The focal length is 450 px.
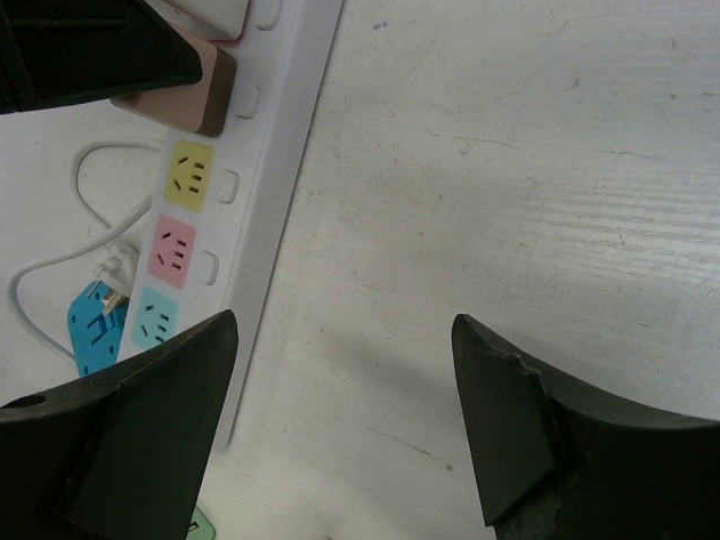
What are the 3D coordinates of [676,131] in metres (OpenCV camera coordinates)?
(0.106, -0.046, 0.148)

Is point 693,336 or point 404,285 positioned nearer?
point 693,336

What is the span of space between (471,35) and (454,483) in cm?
18.7

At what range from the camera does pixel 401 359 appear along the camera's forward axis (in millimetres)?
198

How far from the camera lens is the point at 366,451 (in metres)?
0.205

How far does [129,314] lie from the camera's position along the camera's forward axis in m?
0.258

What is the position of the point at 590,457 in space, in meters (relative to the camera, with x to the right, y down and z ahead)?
(0.032, 0.026, 0.060)

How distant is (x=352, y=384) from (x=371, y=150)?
0.364 feet

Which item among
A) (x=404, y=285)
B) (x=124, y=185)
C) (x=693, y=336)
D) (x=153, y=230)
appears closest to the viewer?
(x=693, y=336)

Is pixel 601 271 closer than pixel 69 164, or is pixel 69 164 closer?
pixel 601 271

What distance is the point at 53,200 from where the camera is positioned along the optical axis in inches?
14.88

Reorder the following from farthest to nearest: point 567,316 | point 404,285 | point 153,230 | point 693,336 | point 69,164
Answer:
1. point 69,164
2. point 153,230
3. point 404,285
4. point 567,316
5. point 693,336

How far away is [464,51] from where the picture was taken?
0.620 ft

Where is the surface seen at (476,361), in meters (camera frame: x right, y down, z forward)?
(0.031, 0.024, 0.118)

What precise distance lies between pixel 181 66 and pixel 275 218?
0.257 feet

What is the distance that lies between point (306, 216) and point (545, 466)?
0.178 meters

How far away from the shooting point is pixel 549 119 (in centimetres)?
17.0

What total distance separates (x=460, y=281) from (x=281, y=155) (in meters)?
0.105

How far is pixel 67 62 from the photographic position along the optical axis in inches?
6.12

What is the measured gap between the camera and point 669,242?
148mm

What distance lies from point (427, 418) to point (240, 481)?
0.124 meters

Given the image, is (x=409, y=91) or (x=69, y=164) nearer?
(x=409, y=91)

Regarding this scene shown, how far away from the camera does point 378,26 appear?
0.697 ft
